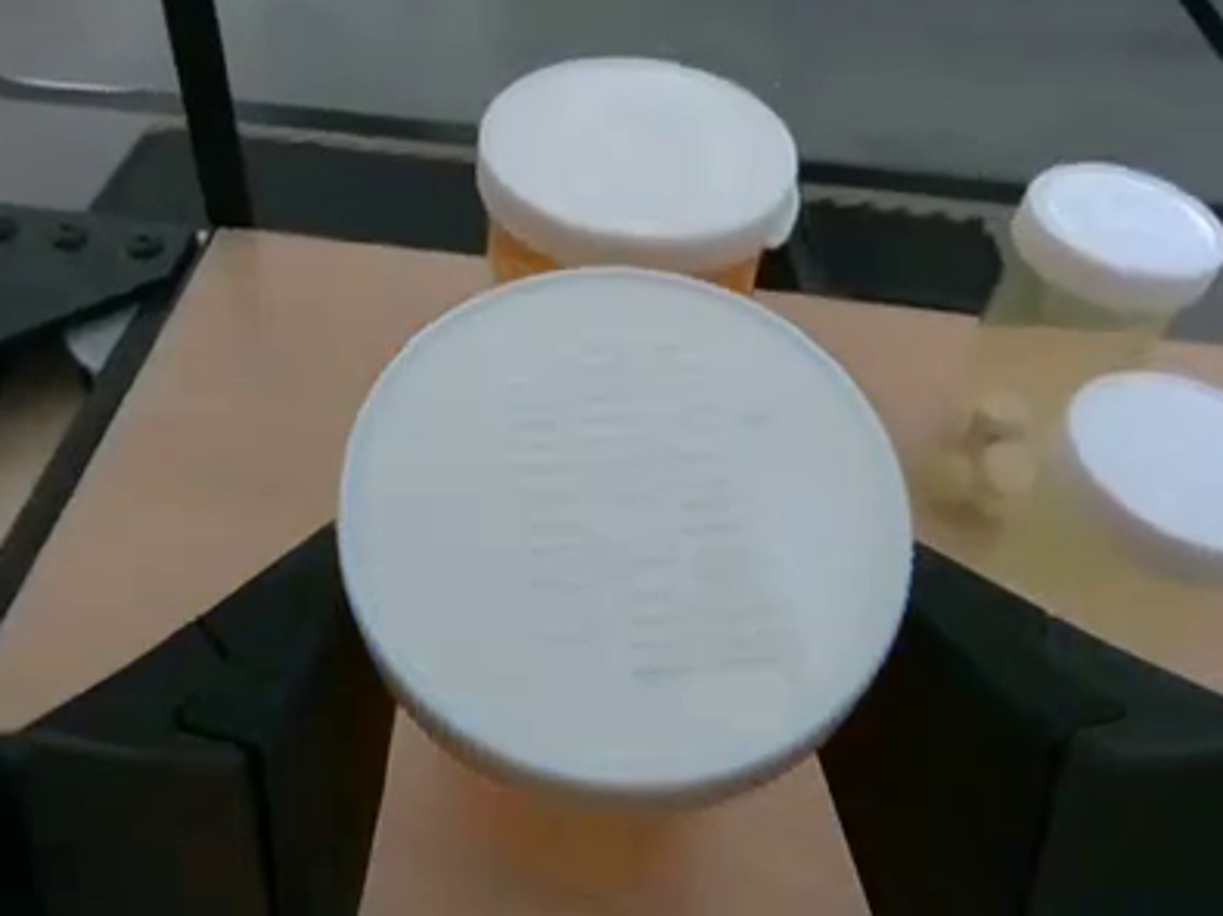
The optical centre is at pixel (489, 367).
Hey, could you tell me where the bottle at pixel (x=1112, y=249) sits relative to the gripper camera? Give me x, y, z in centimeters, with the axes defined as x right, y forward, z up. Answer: (8.5, 13.7, 1.6)
